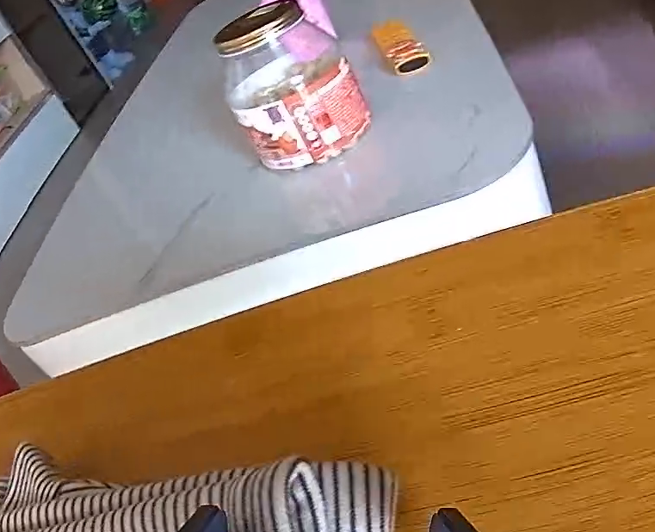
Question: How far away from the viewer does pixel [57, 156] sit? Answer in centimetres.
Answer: 244.7 cm

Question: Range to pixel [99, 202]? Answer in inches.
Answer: 31.3 in

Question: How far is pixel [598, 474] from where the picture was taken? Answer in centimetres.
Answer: 16.3 cm

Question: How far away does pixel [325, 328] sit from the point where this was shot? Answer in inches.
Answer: 10.0 in

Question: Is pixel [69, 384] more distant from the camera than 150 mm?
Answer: yes

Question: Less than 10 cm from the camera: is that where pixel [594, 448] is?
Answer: no

